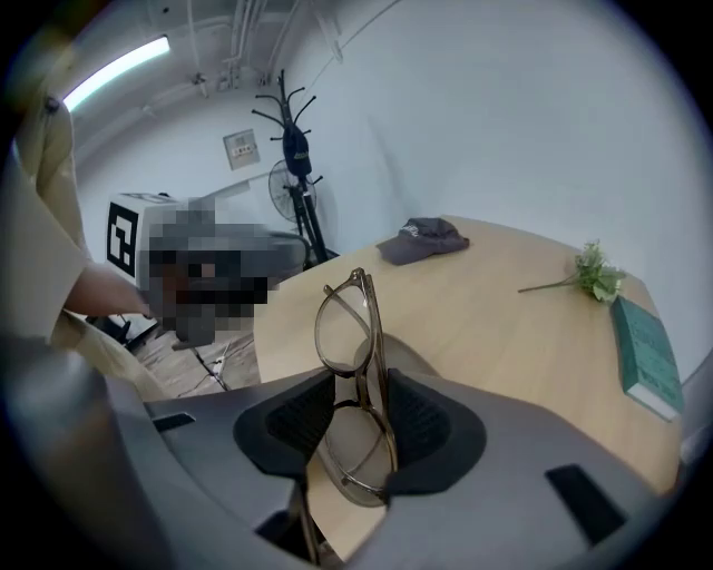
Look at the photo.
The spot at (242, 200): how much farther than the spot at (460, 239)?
181.7 cm
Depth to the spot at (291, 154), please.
75.4 cm
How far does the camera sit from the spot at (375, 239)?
163.3 cm
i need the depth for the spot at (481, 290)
33.8 cm
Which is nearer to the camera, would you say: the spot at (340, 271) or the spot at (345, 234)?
the spot at (340, 271)
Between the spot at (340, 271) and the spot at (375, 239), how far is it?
122.0 cm
